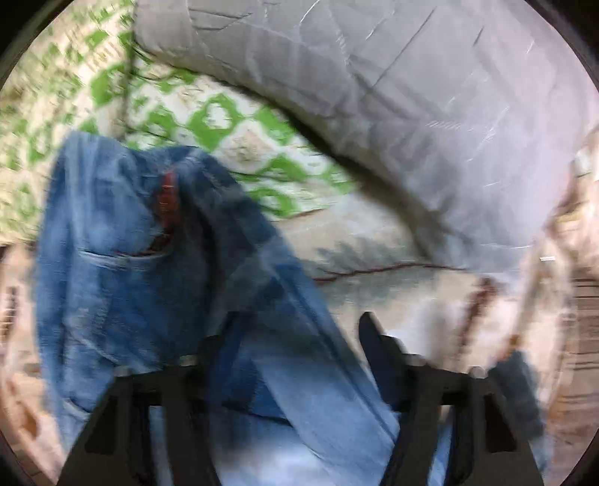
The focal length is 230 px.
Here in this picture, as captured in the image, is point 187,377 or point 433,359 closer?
point 187,377

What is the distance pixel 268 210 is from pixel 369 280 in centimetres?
11.1

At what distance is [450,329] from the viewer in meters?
0.192

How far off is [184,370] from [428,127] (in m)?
0.166

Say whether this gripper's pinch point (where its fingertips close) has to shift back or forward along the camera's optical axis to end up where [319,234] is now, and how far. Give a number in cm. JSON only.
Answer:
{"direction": "forward", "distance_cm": 7.8}

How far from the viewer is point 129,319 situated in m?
0.148

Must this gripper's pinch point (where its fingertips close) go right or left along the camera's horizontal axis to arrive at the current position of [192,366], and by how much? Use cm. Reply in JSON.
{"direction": "left", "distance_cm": 3.7}

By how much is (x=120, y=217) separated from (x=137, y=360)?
0.391ft

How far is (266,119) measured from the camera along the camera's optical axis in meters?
0.157

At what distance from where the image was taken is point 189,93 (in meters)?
0.147

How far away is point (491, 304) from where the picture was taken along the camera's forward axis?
195 mm

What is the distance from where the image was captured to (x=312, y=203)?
0.682 ft

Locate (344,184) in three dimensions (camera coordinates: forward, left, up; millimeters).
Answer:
(210, -44, 70)

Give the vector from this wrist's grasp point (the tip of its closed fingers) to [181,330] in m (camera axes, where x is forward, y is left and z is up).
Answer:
(0.025, 0.091, -0.022)

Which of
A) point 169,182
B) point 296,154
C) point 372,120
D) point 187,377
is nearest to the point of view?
point 187,377

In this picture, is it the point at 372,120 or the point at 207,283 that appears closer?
the point at 372,120

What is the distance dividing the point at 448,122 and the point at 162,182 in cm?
20.1

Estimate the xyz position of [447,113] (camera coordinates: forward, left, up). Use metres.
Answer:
(0.093, -0.088, 0.084)

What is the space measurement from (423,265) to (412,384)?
0.168 metres

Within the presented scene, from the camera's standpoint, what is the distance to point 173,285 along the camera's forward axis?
0.518 feet

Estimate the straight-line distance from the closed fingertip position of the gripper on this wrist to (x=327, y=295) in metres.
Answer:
0.068

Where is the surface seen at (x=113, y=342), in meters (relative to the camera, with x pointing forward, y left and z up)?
(0.140, 0.161, -0.074)

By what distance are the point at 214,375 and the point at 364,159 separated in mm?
148

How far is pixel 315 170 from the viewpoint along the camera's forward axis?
186mm

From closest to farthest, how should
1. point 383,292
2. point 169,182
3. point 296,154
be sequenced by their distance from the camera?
point 169,182, point 296,154, point 383,292

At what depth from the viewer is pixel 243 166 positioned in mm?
176

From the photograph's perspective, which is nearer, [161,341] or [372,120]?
[372,120]
